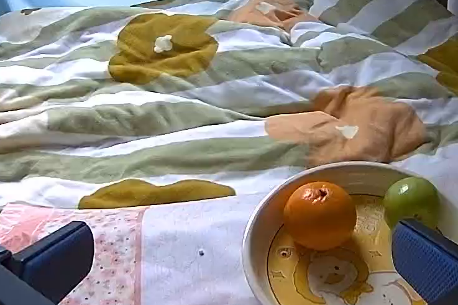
Input: Suppose the small orange fruit seen at x=319, y=210 and the green apple switched positions. On which side of the small orange fruit seen at x=319, y=210 would the green apple then be, right or left?
Output: Left
Input: To tow the green apple toward the nearer side edge of the picture, do you pull it right?
Output: Yes
Input: Right or left: which direction should I push the small orange fruit seen at x=319, y=210 to widen its gap from the photo's centre line?
Output: Right
